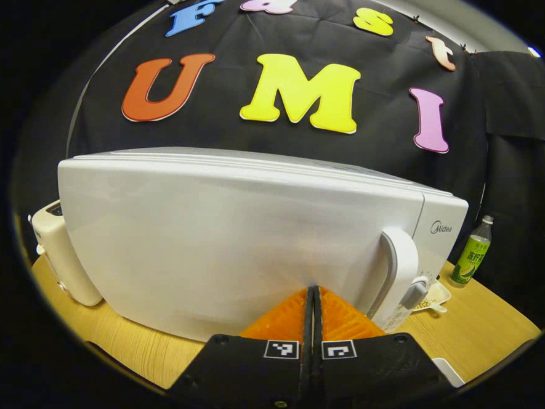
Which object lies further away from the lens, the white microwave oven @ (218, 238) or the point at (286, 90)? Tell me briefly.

Farther: the point at (286, 90)

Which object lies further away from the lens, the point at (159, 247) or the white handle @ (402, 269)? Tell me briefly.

Farther: the point at (159, 247)

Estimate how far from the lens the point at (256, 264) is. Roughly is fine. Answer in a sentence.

That's 12 cm.

